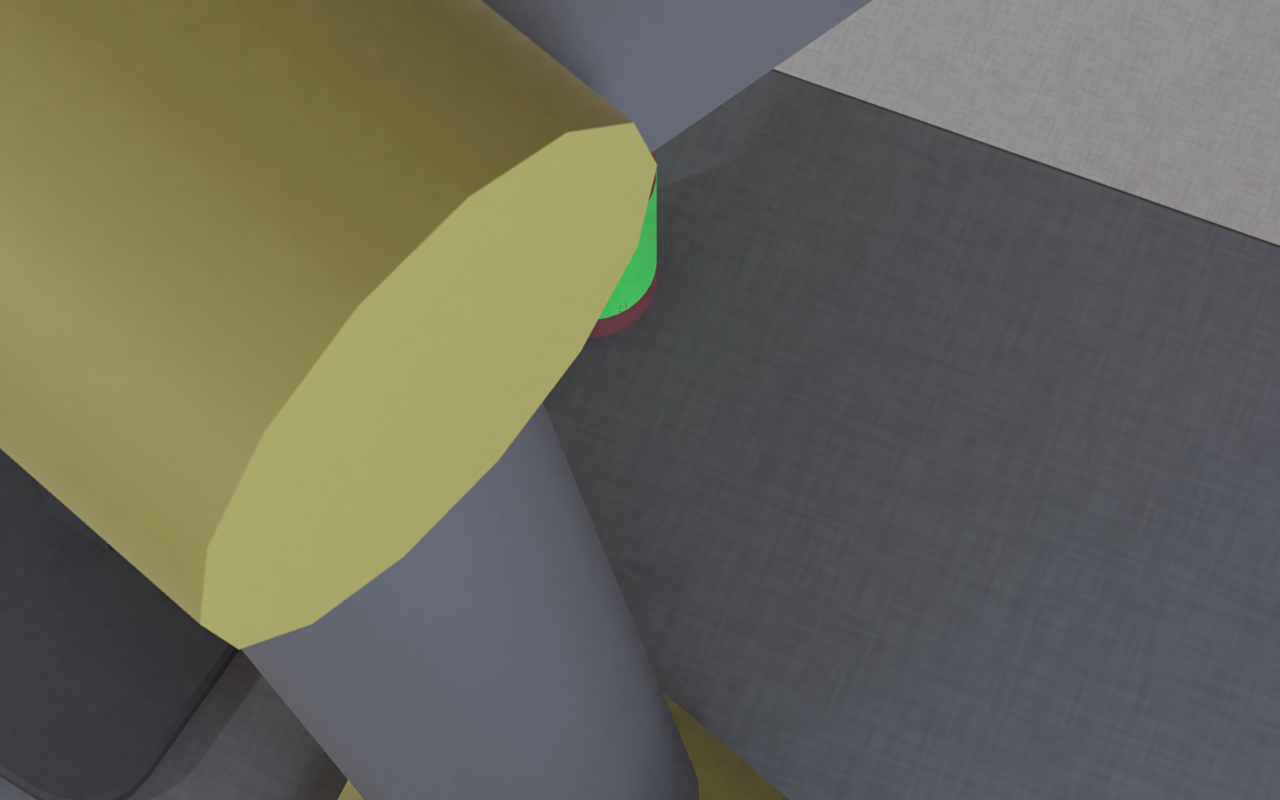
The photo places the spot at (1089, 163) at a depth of 2.4 m.
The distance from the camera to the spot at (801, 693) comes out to 1.3 m.
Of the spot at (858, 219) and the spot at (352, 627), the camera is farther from the spot at (858, 219).
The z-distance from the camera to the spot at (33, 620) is 1.3 m.
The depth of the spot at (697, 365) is 1.4 m.
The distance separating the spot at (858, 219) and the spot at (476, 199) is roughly 0.8 m.
